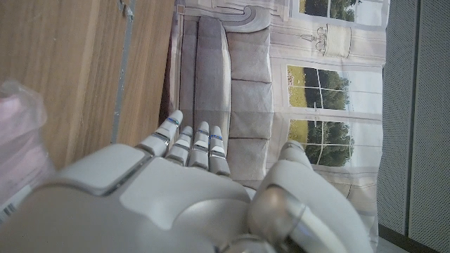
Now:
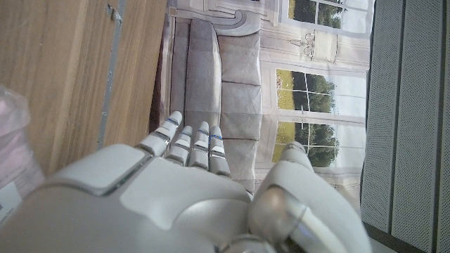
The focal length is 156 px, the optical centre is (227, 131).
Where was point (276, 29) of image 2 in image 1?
[287, 24]
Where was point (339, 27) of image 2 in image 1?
[353, 20]
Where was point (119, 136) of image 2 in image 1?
[131, 136]
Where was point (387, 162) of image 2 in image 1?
[402, 161]
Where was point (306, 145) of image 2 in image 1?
[319, 144]
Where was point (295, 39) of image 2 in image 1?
[307, 34]
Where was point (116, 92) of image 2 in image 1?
[128, 91]
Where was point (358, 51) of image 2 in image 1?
[373, 45]
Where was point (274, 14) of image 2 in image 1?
[284, 8]
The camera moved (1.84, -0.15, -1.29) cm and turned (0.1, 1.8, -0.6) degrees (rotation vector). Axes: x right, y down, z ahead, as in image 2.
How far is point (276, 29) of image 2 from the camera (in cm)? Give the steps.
Same point in image 1: (287, 24)
Lens distortion: small, but non-square pixels can throw off triangulation
Estimated depth ≈ 61.0 cm
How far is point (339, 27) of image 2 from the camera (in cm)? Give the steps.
Same point in image 1: (353, 20)
Lens distortion: small, but non-square pixels can throw off triangulation
Estimated depth ≈ 66.0 cm
